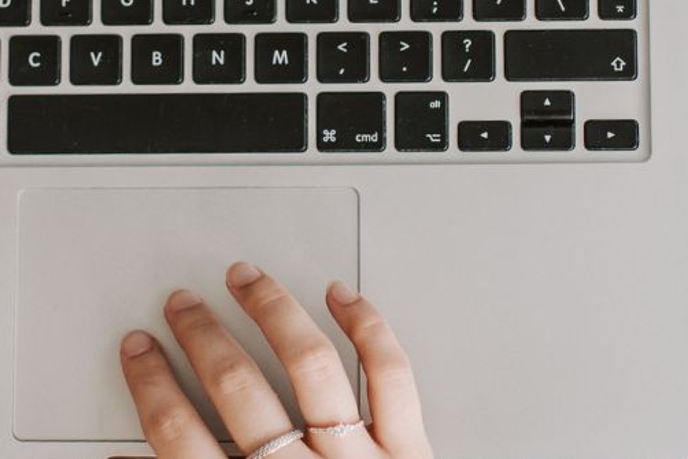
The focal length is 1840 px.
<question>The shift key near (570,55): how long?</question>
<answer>4.1cm</answer>
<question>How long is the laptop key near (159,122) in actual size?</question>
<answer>9.1cm</answer>
